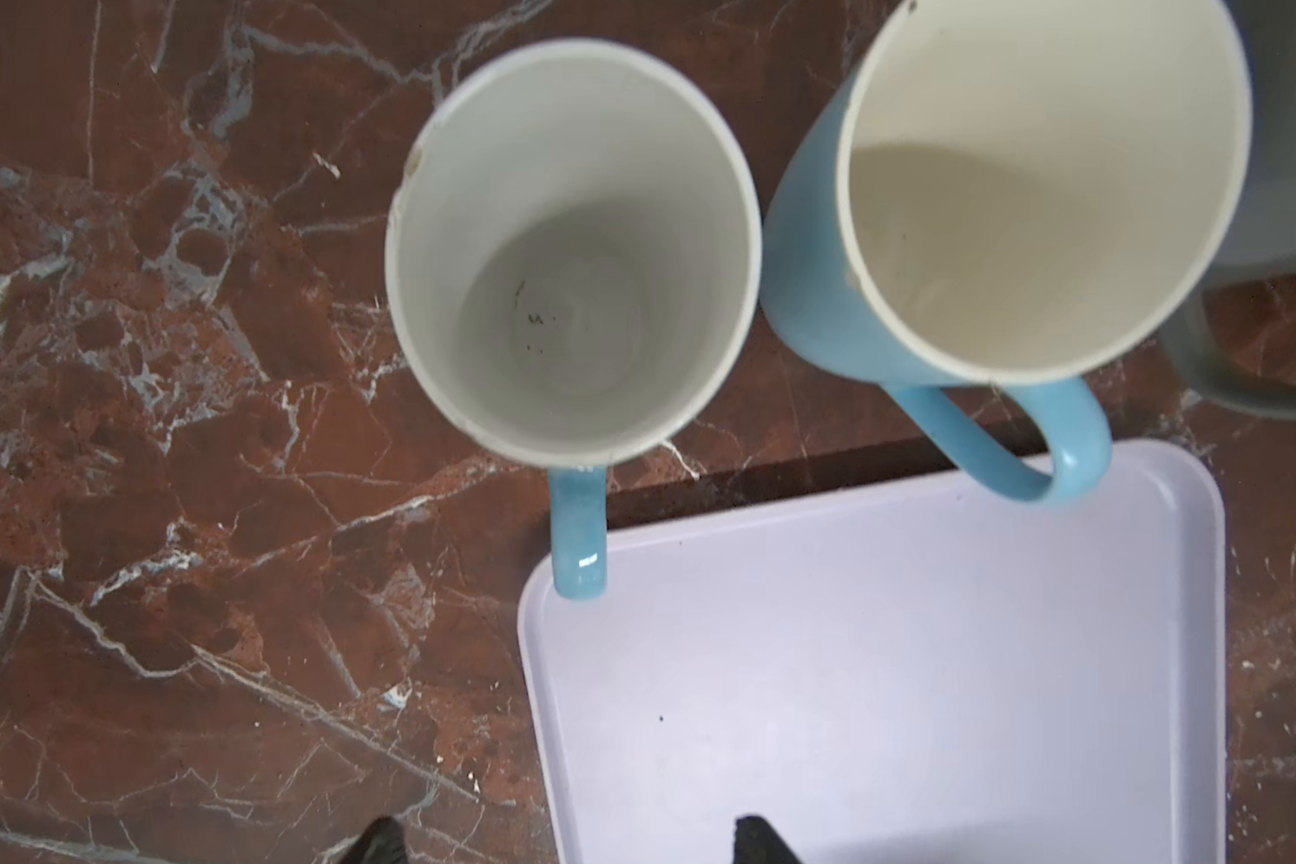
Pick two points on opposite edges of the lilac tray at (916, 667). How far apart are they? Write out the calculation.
Physical size ≈ 27.7 cm
Edge pixels: (539, 741), (1222, 741)
Apparent size = 1222 - 539 = 683 px
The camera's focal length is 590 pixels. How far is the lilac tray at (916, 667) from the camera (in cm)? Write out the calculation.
Depth = focal length · physical size / apparent size = 590 · 27.7 / 683 = 23.9 cm
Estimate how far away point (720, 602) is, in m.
0.242
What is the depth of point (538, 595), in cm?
24.0
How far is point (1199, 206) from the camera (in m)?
0.124
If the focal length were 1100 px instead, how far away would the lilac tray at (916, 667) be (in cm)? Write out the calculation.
Depth = focal length · physical size / apparent size = 1100 · 27.7 / 683 = 44.6 cm
